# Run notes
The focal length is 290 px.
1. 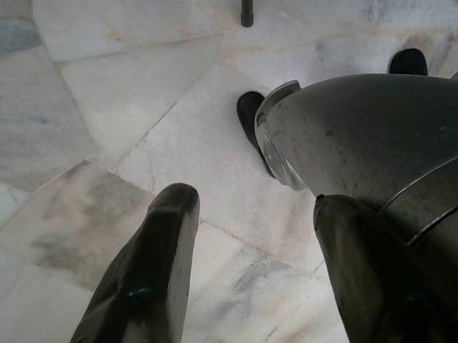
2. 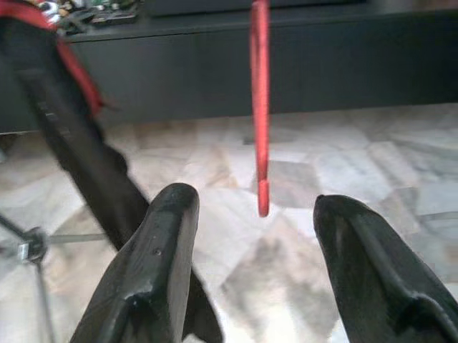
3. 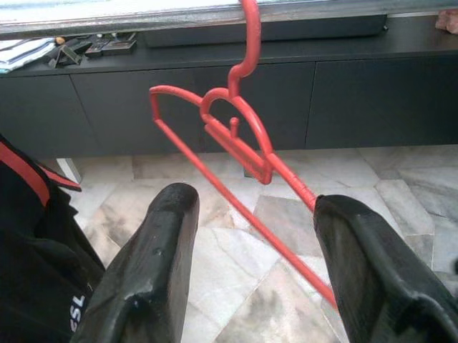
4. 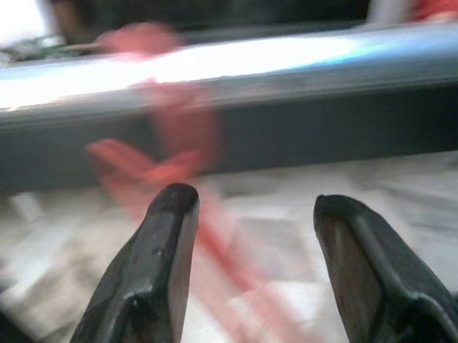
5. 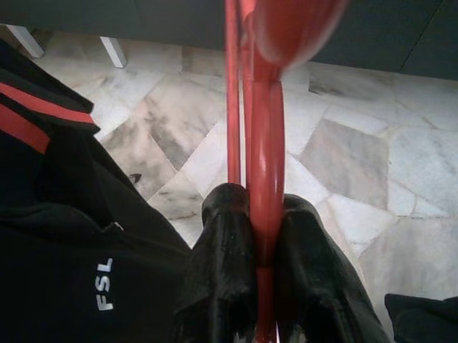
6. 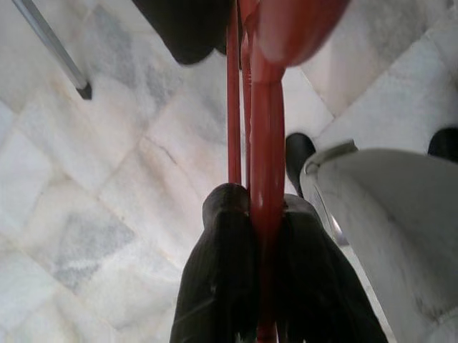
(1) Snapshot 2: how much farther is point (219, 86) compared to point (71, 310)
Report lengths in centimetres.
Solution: ~20.0 centimeters
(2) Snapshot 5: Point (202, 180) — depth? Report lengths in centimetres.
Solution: ~89.9 centimeters
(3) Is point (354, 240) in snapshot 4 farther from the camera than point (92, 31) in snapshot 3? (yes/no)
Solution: No
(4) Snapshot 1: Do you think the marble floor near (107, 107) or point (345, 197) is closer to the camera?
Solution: Point (345, 197)
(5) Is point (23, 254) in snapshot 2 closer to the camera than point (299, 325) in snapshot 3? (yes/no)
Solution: Yes
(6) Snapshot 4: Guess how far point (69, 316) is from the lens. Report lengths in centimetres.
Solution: ~85.4 centimeters
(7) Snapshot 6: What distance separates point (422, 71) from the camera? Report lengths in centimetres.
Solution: ~56.7 centimeters
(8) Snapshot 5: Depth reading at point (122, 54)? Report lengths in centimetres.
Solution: ~112.6 centimeters
